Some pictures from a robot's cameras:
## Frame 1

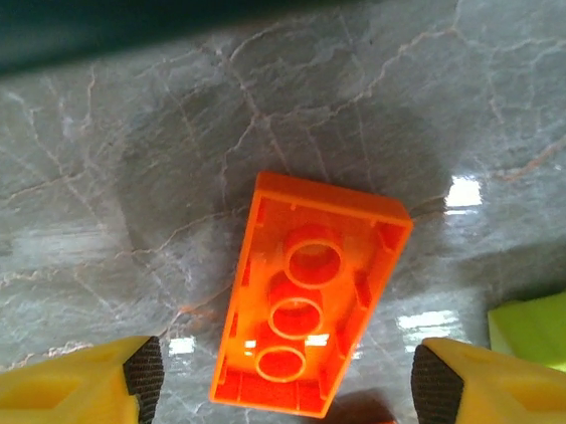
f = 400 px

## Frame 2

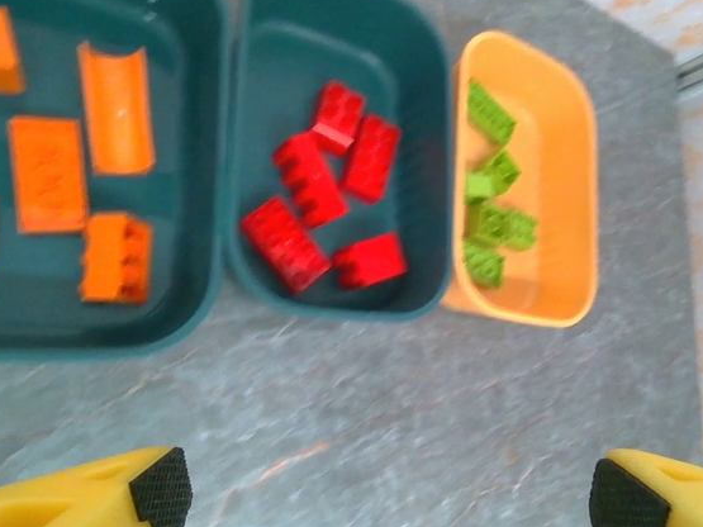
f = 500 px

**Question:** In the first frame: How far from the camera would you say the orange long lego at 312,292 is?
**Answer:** About 0.090 metres

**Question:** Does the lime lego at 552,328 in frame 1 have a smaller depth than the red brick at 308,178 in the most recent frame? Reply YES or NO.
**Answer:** YES

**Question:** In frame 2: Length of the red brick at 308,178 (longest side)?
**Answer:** About 0.064 metres

